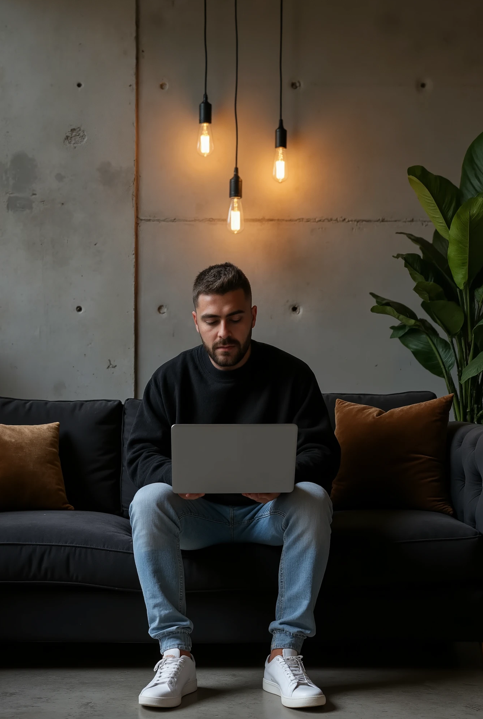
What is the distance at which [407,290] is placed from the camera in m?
3.45

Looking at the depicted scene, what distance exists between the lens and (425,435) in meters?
2.48

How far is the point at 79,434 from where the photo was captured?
270 cm

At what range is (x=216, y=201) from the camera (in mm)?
3422

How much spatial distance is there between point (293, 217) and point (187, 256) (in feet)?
1.86

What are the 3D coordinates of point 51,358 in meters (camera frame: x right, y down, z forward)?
(-0.95, -0.01, 3.40)

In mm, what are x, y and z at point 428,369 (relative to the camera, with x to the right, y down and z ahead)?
(859, 46, 3133)

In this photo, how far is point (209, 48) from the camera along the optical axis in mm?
3417

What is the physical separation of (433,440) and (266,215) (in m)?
1.50

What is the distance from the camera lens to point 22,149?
341 centimetres

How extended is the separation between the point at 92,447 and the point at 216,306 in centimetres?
92

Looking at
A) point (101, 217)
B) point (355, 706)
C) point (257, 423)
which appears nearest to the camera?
point (355, 706)

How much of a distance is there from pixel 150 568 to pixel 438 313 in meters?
1.67

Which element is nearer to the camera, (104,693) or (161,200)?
(104,693)

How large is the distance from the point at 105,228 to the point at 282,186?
0.91 meters

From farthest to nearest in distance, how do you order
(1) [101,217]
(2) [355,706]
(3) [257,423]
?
(1) [101,217], (3) [257,423], (2) [355,706]

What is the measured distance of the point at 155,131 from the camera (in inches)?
135

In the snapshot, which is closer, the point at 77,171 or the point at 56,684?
the point at 56,684

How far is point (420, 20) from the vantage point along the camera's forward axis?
11.3 feet

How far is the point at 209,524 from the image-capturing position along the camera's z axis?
199cm

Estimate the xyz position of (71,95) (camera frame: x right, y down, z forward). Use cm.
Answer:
(-86, -133, 342)

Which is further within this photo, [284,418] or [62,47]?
[62,47]

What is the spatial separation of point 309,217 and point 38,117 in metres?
1.45
